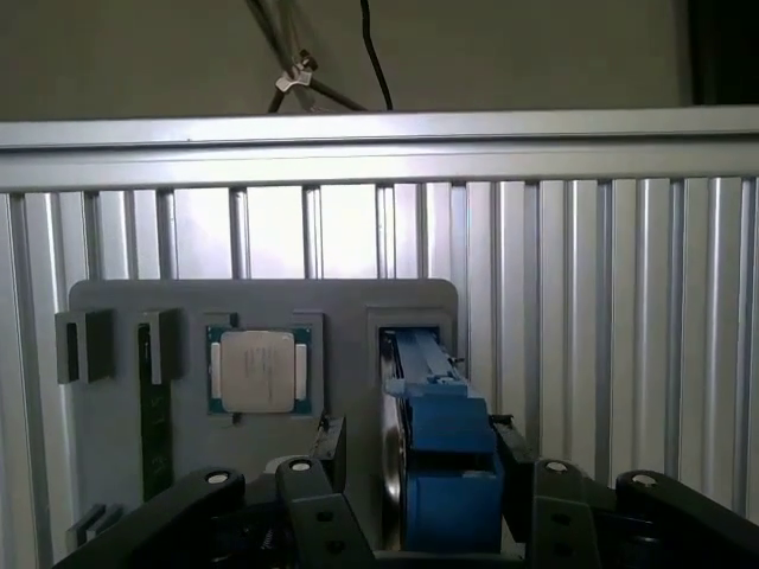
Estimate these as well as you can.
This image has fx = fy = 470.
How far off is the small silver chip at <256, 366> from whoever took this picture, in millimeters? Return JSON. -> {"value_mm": 234}
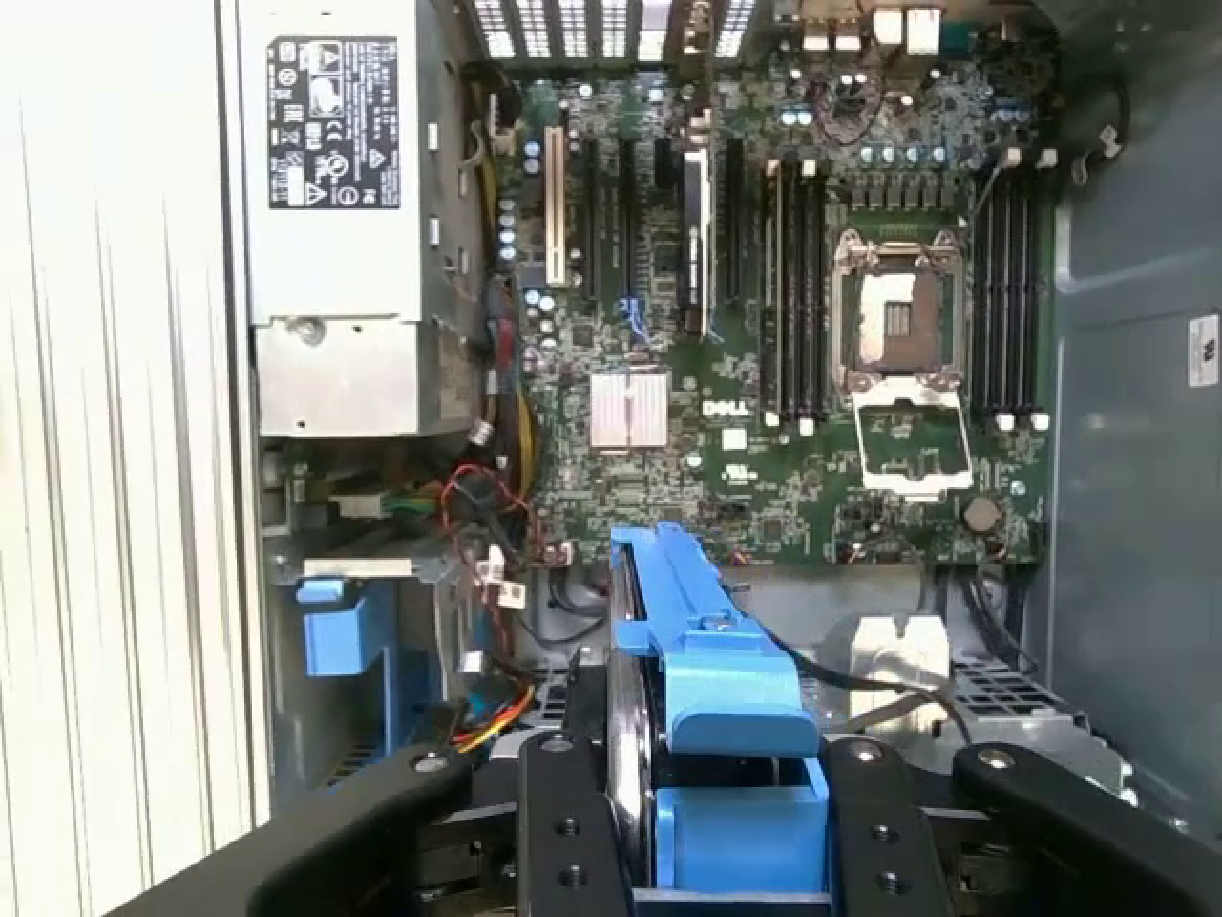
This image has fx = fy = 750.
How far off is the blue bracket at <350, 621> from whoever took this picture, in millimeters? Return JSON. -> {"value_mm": 305}
